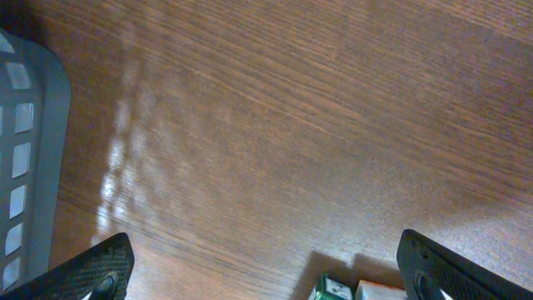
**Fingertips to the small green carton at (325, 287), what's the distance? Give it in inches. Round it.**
6

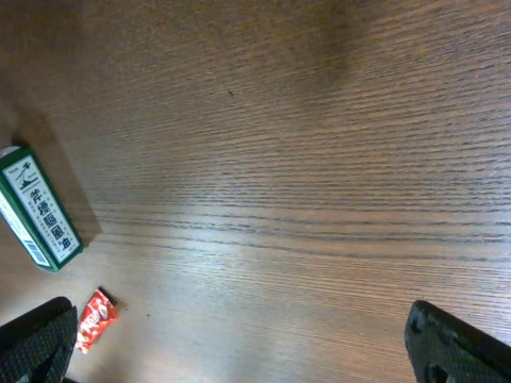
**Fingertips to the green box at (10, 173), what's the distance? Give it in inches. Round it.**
9

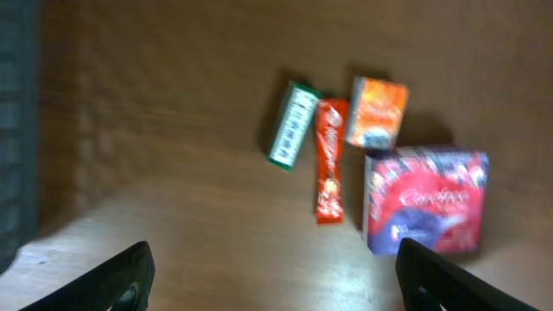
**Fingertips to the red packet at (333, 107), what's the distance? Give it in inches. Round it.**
10

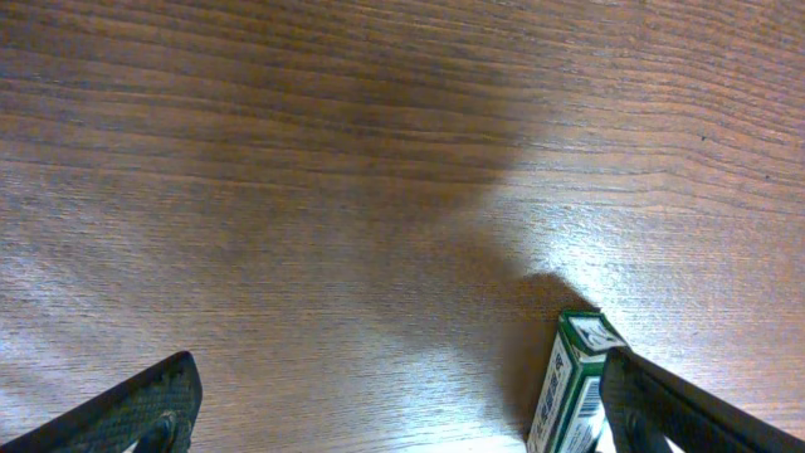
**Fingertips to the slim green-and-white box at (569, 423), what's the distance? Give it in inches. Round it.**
5

